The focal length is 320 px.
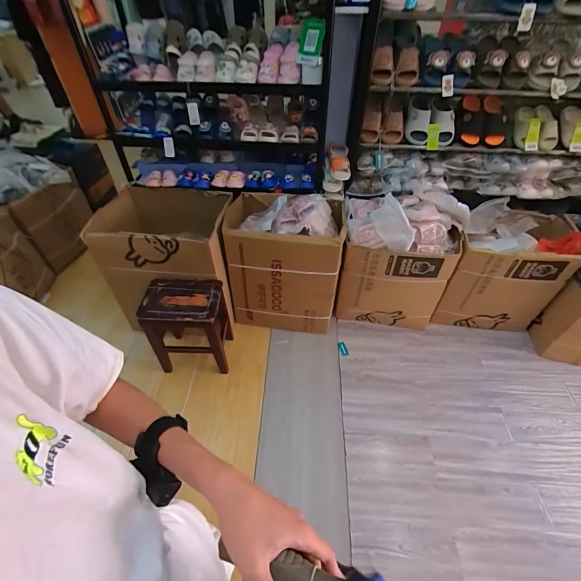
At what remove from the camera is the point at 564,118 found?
5.286 ft

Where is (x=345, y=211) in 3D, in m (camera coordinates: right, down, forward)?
(0.315, -0.453, 1.807)

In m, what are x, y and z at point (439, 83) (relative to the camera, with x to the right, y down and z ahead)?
(0.706, -0.978, 1.495)

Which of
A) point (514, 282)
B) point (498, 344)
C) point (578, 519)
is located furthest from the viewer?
point (498, 344)

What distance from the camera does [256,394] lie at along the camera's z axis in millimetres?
1809

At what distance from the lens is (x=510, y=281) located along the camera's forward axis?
5.765ft

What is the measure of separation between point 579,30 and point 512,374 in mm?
1710

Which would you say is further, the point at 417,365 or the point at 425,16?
the point at 417,365

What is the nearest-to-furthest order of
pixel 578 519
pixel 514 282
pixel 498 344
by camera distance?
pixel 578 519 < pixel 514 282 < pixel 498 344

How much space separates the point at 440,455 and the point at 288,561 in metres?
1.52

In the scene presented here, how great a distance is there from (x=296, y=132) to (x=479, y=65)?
895 millimetres

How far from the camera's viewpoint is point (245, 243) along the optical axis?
1.61 m

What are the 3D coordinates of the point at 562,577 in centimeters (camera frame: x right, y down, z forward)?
(106.5, 112.2, 123.4)

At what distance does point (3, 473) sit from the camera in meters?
0.21

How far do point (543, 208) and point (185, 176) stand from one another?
2.09 meters

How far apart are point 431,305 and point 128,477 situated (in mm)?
1857

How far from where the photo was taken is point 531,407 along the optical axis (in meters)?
1.73

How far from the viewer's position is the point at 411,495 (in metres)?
1.38

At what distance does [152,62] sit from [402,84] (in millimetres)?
1251

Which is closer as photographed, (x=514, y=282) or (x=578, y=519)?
(x=578, y=519)

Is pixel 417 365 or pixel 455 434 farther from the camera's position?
pixel 417 365

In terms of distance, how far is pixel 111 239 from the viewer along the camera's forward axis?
1547mm

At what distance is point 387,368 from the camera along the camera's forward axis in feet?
6.21
